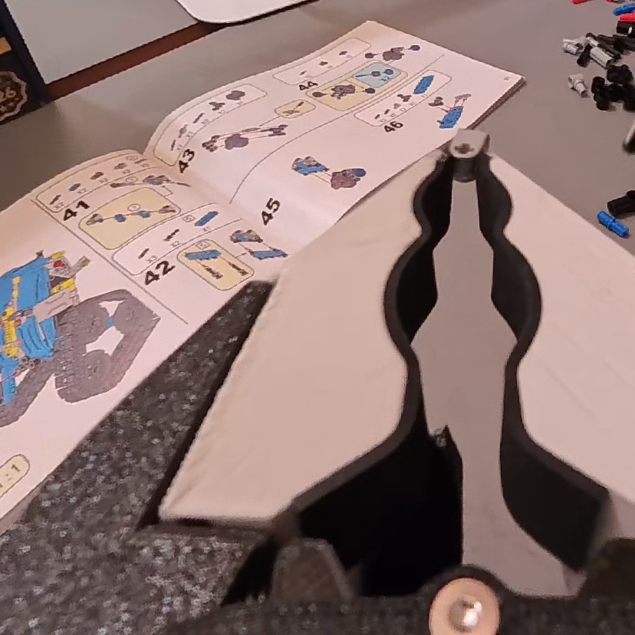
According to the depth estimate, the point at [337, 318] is four inches from the camera.
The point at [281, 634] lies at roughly two inches from the camera.
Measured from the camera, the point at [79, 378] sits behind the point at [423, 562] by two inches.
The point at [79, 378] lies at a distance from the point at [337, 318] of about eight inches.
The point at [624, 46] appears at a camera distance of fourteen inches.
